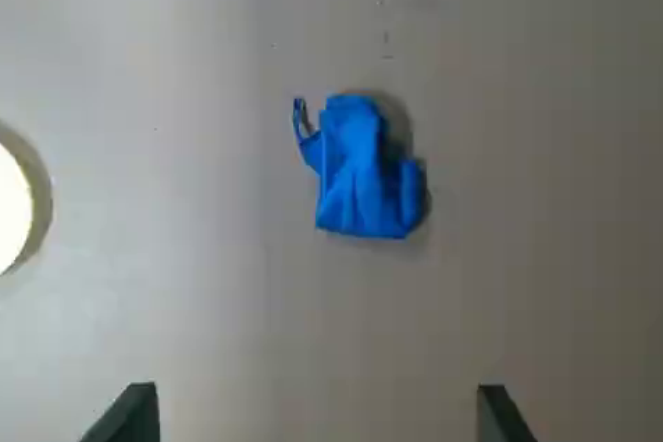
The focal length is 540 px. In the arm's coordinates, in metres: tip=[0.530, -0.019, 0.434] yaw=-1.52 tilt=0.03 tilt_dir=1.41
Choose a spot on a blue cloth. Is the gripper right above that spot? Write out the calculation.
Blue cloth: pixel (371, 188)
Spot straight below the gripper: (356, 211)
Error right in the picture ≈ 0.015 m
Error up in the picture ≈ 0.025 m
Picture right, in the arm's axes = (cos(yaw), sin(yaw)) = (cos(-1.52), sin(-1.52)) = (0.051, -0.999)
Picture up, in the arm's axes = (-sin(yaw), cos(yaw)) = (0.999, 0.051)
Move = error right × picture right + error up × picture up = 0.015 × (0.051, -0.999) + 0.025 × (0.999, 0.051) = (0.026, -0.014) m
Target = tip + move = (0.530, -0.019) + (0.026, -0.014) = (0.556, -0.033) m
Distance to move = √(0.026² + (-0.014)²) = 0.030 m
Lined up (within 0.02 m)? 0.030 ≥ 0.02, so no
